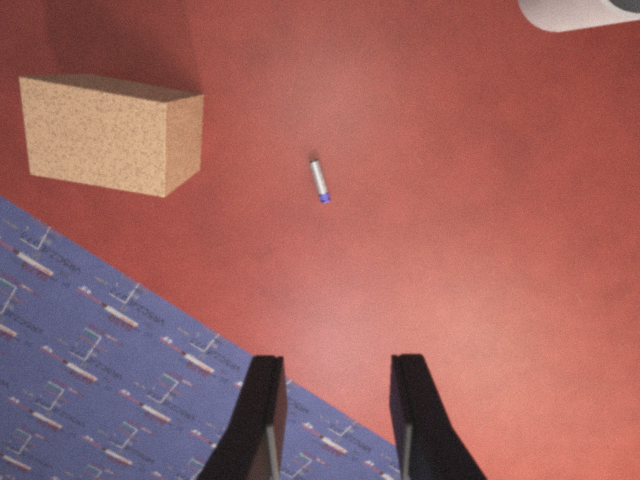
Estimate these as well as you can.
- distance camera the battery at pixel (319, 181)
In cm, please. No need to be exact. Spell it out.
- forty-one centimetres
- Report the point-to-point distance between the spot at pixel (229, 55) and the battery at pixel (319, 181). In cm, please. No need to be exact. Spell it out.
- fourteen centimetres
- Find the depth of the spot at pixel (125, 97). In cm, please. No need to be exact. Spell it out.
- thirty centimetres
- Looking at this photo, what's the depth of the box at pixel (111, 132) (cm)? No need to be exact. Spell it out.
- thirty-one centimetres
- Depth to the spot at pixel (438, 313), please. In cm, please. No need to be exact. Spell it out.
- forty-eight centimetres
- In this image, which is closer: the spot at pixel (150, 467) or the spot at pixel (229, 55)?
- the spot at pixel (229, 55)
